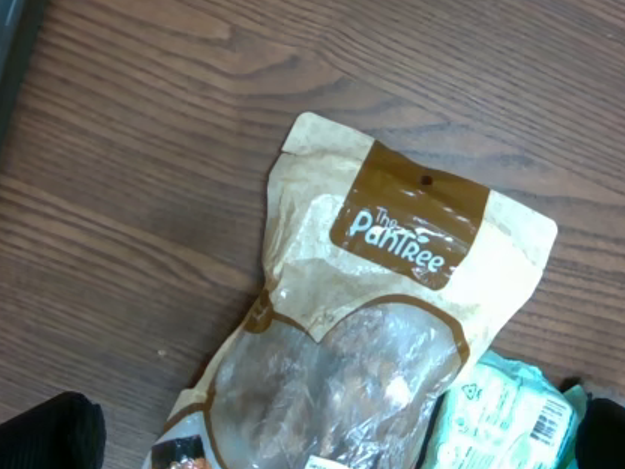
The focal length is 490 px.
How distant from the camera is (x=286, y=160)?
0.265 meters

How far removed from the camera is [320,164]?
256 millimetres

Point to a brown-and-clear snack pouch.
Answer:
(362, 323)

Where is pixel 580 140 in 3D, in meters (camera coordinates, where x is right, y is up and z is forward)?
(0.158, 0.055, 0.281)

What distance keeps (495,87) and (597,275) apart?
128mm

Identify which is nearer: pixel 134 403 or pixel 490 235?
pixel 490 235

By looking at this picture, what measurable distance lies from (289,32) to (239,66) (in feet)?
0.110

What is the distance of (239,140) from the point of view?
27.5 cm

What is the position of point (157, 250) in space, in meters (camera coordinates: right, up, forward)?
(-0.086, -0.009, 0.275)

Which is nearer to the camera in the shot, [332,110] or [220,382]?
[220,382]

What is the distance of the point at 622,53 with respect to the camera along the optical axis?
28.1 cm

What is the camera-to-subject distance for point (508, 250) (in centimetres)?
25.5

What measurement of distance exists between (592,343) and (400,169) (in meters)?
0.162

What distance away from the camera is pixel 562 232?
28.3 cm

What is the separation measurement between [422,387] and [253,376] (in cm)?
8.9

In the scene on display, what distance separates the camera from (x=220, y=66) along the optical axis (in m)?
0.273

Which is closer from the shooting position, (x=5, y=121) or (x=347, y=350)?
(x=347, y=350)

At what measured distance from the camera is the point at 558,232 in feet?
0.928
